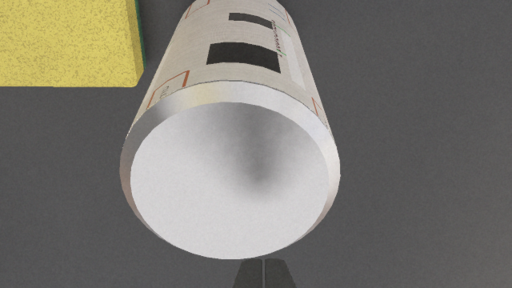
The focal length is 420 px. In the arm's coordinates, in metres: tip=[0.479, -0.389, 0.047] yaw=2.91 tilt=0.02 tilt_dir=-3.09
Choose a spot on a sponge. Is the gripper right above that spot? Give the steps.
Sponge: at (70, 43)
Where the gripper would land: (261, 222)
Gap right in the picture ≈ -0.086 m
Gap up in the picture ≈ 0.027 m
Picture right, in the arm's axes = (cos(yaw), sin(yaw)) = (cos(2.91), sin(2.91)) = (-0.973, 0.230)
Picture up, in the arm's axes = (-sin(yaw), cos(yaw)) = (-0.230, -0.973)
Move = gap right * picture right + gap up * picture up = -0.086 * (-0.973, 0.230) + 0.027 * (-0.230, -0.973) = (0.077, -0.046) m
New position = tip + move = (0.479, -0.389) + (0.077, -0.046) = (0.556, -0.435) m
Distance to move = sqrt(0.077^2 + (-0.046)^2) = 0.090 m
Lined up (within 0.02 m)? 0.090 >= 0.02, so no
